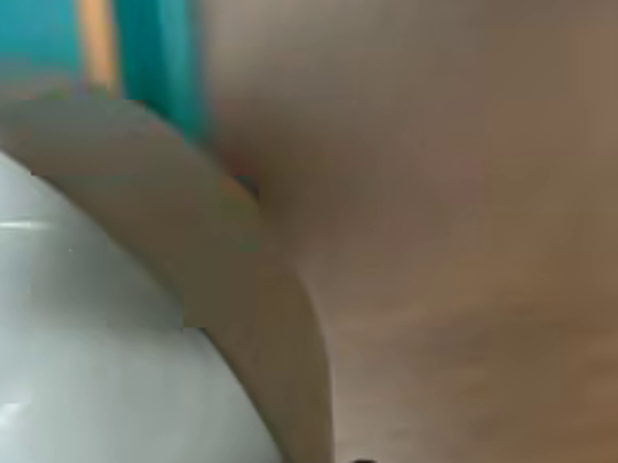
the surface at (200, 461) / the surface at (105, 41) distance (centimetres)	9.9
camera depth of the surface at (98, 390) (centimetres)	13.5
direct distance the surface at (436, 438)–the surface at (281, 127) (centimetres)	9.1
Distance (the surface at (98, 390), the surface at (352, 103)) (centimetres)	9.2
